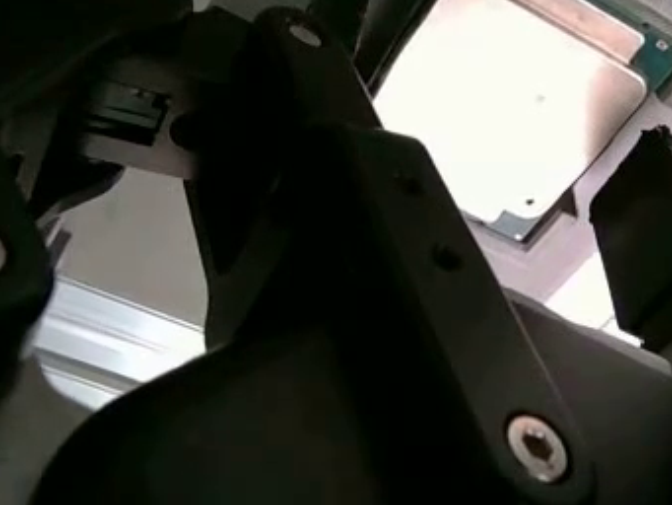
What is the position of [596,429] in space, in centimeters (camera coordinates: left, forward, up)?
(-2.8, 8.1, -1.9)

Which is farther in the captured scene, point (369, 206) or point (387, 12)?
point (387, 12)

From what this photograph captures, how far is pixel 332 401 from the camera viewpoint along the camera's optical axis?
0.244ft

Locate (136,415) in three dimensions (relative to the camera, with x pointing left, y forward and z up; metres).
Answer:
(0.016, 0.068, -0.013)

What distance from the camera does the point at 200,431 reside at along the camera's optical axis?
6.7cm

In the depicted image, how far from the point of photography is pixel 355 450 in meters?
0.071

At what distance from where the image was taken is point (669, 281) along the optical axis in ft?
0.406

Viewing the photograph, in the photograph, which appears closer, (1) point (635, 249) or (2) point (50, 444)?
(2) point (50, 444)

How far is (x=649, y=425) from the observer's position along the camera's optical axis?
8.6cm

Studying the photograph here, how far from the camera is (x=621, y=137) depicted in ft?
0.492

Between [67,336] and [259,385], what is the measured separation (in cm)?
17.3

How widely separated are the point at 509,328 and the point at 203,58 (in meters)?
0.060

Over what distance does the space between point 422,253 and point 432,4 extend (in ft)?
0.197

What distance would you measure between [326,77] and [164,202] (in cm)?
8.3

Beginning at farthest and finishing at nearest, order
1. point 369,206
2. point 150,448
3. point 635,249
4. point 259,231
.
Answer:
point 635,249
point 259,231
point 369,206
point 150,448

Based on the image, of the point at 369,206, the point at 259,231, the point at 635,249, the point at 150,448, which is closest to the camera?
the point at 150,448

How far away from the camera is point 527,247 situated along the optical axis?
16.3cm

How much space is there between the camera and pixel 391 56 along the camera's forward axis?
0.135 metres

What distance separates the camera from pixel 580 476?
6.8cm

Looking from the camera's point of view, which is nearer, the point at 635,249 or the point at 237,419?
the point at 237,419

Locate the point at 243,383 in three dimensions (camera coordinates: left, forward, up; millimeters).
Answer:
(8, 72, -12)

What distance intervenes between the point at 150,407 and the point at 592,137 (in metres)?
0.101
